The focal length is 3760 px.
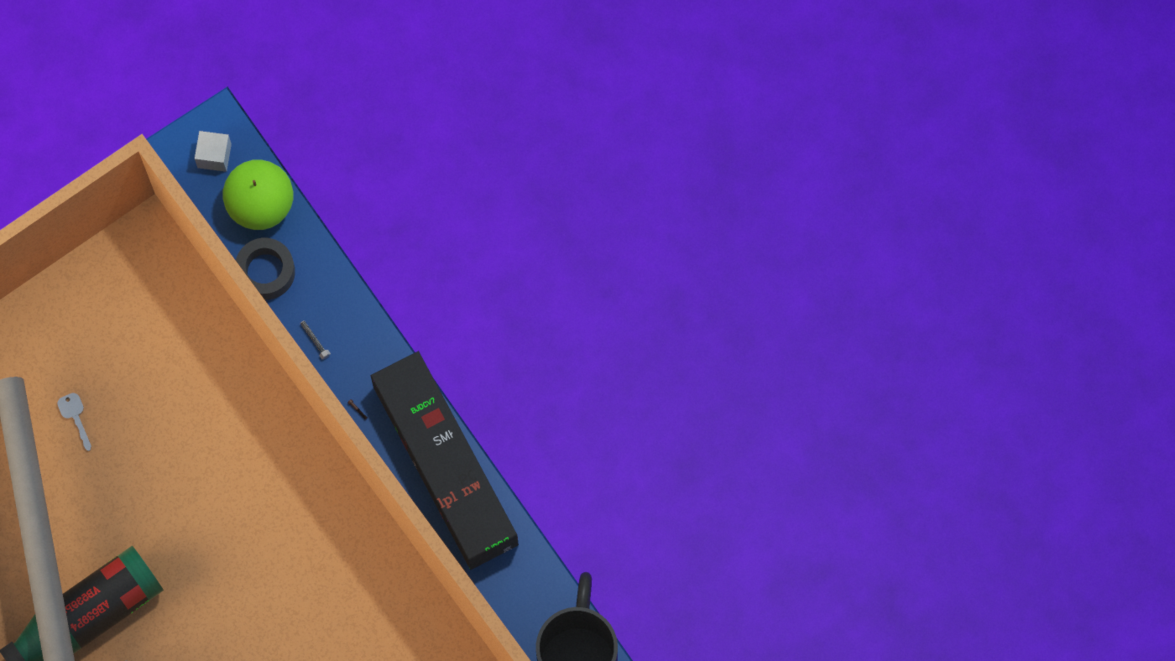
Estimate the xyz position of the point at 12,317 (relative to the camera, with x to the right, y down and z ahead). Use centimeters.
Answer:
(-49.5, -1.1, 323.4)

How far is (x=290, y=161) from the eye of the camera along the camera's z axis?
4149 millimetres

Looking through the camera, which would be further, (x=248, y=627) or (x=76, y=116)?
(x=76, y=116)

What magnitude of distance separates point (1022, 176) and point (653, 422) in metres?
0.494

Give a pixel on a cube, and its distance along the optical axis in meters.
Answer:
(212, 151), 3.250 meters

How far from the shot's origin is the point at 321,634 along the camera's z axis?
315.7cm

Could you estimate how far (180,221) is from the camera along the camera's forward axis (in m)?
3.208

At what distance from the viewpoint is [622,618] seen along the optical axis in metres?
4.007

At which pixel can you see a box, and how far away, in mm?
[444,460], 3156 mm

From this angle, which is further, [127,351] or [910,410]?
[910,410]

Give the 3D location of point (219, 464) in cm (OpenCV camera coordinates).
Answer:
(-31.3, 11.4, 319.7)

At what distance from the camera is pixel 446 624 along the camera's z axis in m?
3.158

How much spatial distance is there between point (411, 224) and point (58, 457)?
989mm

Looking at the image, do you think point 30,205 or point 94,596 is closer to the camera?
point 94,596

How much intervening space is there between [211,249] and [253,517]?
23.5cm

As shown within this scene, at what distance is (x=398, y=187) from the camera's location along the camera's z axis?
4.140 meters

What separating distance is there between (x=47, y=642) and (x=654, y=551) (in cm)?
107.2

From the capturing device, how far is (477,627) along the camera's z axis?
3127 millimetres

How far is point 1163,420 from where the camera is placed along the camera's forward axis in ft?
13.326
